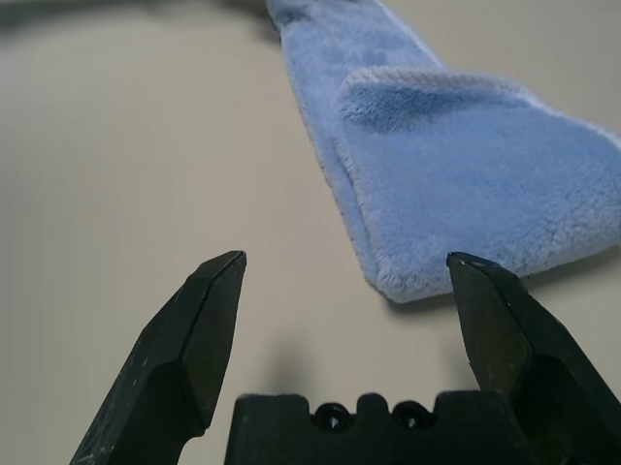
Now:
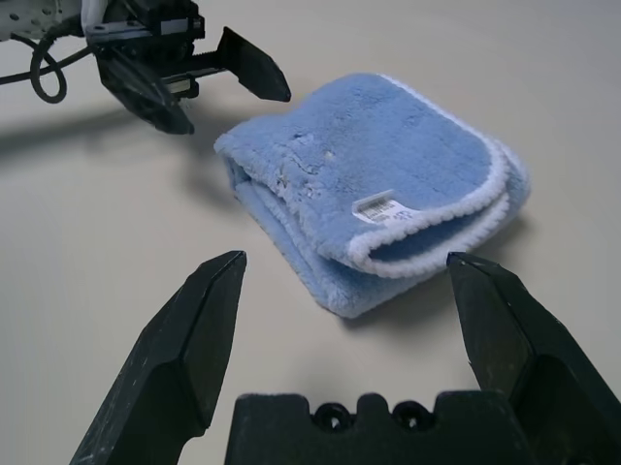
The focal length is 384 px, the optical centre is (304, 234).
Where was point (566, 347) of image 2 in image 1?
on the gripper
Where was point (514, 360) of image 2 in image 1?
on the gripper
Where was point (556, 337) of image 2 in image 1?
on the gripper
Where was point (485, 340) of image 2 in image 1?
on the gripper
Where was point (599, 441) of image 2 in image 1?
on the gripper
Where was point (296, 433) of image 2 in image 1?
on the gripper
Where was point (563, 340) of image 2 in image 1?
on the gripper
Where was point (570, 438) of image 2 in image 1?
on the gripper
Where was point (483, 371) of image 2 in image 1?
on the gripper
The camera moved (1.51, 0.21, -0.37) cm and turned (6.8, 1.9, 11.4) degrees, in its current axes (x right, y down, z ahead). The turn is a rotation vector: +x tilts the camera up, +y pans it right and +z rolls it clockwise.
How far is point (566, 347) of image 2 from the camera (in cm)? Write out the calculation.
In image 1: it moves with the camera, so can't triangulate
Depth by eye ≈ 7.5 cm
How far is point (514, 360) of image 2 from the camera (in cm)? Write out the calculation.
In image 1: it moves with the camera, so can't triangulate
Depth by eye ≈ 8.1 cm
